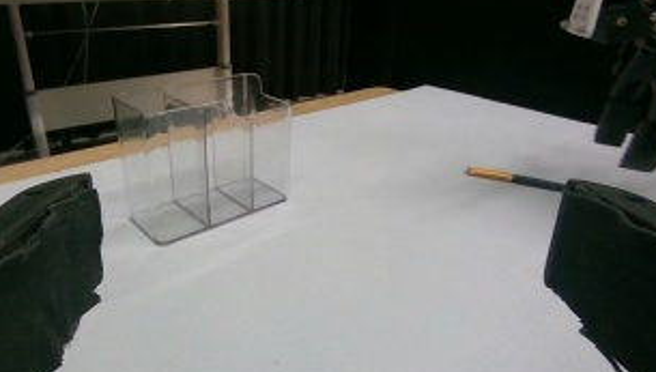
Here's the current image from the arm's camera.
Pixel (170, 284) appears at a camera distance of 29.6 centimetres.
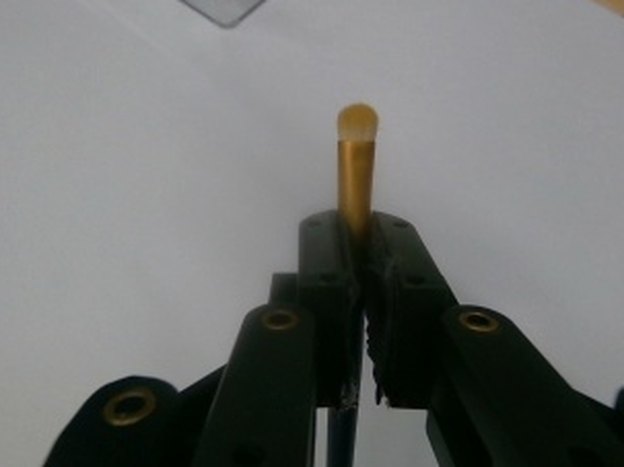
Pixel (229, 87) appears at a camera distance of 26.8 centimetres.
